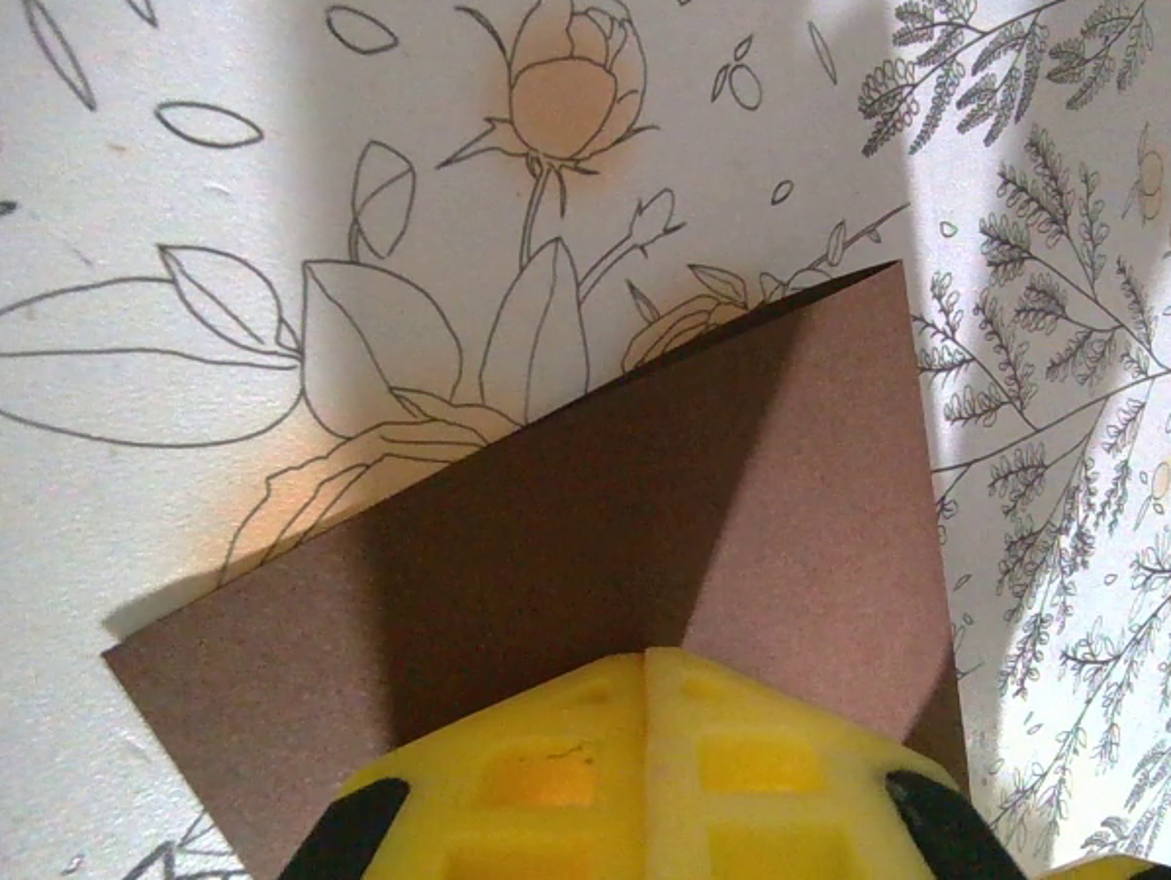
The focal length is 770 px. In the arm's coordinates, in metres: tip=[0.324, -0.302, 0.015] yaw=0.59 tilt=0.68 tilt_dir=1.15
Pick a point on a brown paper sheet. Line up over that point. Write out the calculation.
Brown paper sheet: at (727, 506)
Spot straight below the gripper: (640, 686)
Gap right in the picture ≈ 0.012 m
Gap up in the picture ≈ 0.021 m
Picture right, in the arm's axes = (cos(yaw), sin(yaw)) = (cos(0.59), sin(0.59)) = (0.831, 0.556)
Picture up, in the arm's axes = (-sin(yaw), cos(yaw)) = (-0.556, 0.831)
Move = gap right × picture right + gap up × picture up = 0.012 × (0.831, 0.556) + 0.021 × (-0.556, 0.831) = (-0.002, 0.024) m
Goal = tip + move = (0.324, -0.302) + (-0.002, 0.024) = (0.322, -0.278) m
Distance to move = √((-0.002)² + 0.024²) = 0.024 m
Lined up already (within 0.02 m)? 0.024 ≥ 0.02, so no
